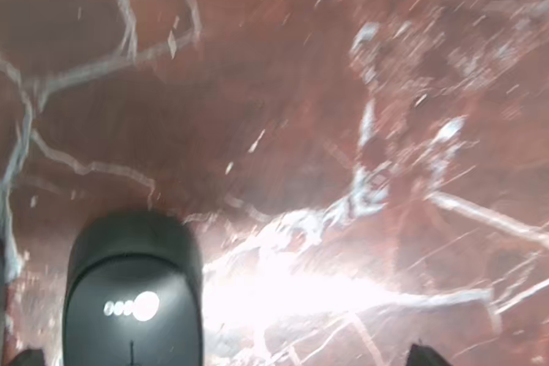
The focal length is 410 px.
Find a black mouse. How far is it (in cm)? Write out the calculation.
Pixel: (133, 336)
Opposite edges: (62, 329), (202, 329)
Size in the image = 202 - 62 = 140 px
True size ~ 5.7 cm
Depth = focal length * true size / size in the image = 410 * 5.7 / 140 = 16.7 cm
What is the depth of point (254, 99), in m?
0.199
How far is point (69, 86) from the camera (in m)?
0.189
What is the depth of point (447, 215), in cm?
21.1
